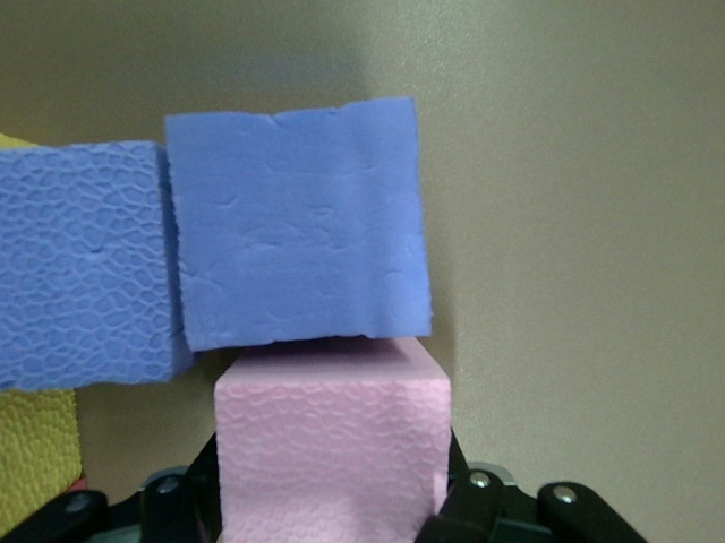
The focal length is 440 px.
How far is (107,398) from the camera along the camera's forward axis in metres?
0.168

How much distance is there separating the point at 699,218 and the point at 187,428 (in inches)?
8.75

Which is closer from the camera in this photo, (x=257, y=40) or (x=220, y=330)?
(x=220, y=330)

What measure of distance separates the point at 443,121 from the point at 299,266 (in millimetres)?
95

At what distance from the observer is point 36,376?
10.6 cm

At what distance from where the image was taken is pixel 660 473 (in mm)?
183

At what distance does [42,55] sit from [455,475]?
200mm

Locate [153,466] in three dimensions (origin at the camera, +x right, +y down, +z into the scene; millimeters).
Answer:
(-83, 76, 171)

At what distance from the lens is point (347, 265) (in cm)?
10.9

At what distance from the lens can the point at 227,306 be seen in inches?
4.26

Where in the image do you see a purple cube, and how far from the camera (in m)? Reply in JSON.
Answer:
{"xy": [300, 221], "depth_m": 0.108}

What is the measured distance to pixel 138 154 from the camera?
0.105m

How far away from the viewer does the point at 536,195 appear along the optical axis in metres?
0.173

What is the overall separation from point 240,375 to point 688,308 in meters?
0.179

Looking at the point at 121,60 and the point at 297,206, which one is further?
the point at 121,60

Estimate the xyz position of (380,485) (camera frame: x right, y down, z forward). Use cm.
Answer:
(0.4, 5.5, 11.2)

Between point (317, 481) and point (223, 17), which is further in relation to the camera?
point (223, 17)

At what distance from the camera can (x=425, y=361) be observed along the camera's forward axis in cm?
12.6
